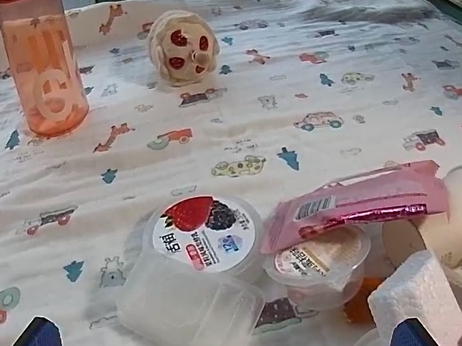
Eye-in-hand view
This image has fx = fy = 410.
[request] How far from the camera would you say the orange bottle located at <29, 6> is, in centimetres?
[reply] approx. 32.0 cm
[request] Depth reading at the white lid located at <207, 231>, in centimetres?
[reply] approx. 29.8 cm
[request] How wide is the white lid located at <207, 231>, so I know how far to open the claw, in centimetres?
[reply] approx. 8.5 cm
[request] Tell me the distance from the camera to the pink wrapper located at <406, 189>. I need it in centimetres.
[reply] approx. 24.9 cm
